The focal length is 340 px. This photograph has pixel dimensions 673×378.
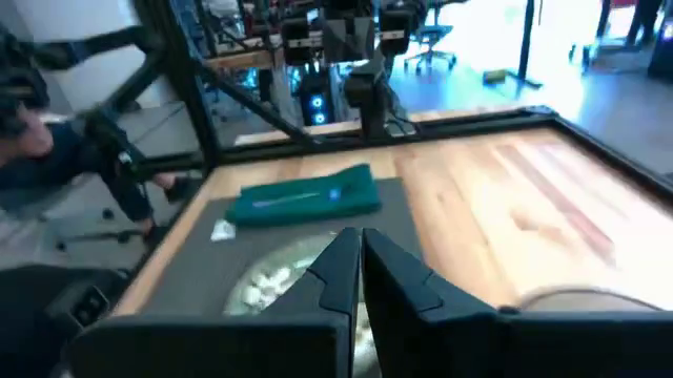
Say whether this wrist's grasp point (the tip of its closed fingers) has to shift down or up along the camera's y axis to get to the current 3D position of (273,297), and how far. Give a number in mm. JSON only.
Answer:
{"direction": "down", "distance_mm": 107}

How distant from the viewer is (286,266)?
44.2 cm

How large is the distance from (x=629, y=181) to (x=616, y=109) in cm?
285.7

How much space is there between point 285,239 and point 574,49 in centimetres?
444.0

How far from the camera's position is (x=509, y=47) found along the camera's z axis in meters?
3.855

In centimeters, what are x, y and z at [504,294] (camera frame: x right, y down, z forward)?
(17.9, 11.1, 36.3)

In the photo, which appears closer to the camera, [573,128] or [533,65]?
[573,128]

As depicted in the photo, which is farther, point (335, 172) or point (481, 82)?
point (481, 82)

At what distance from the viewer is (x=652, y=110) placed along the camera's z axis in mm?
2574

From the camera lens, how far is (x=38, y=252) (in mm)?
1747

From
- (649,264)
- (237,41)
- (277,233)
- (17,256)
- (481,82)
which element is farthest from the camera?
(481,82)

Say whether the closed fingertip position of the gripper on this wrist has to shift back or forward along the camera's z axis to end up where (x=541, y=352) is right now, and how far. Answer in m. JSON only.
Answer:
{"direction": "back", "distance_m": 0.074}

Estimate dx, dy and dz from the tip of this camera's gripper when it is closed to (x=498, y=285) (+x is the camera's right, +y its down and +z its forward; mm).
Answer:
(168, 86, 265)

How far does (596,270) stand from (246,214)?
1.549 feet

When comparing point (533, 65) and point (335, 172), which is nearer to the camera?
point (335, 172)

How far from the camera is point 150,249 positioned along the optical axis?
0.538 m

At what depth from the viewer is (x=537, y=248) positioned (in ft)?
1.362

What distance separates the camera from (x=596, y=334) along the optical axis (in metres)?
0.035

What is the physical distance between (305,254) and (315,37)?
1.003ft

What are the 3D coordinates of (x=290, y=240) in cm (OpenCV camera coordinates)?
(-6.7, 7.4, 50.3)

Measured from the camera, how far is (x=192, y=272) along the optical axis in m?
0.473

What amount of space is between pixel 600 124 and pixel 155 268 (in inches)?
119.63

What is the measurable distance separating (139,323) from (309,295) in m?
0.034

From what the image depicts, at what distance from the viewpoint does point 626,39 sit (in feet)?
11.640

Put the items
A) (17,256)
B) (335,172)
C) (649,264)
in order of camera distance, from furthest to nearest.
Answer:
(17,256) > (335,172) > (649,264)

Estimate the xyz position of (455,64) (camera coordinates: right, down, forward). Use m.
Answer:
(1.451, -1.529, 4.143)

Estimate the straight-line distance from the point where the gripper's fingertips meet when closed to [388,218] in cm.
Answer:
41.2
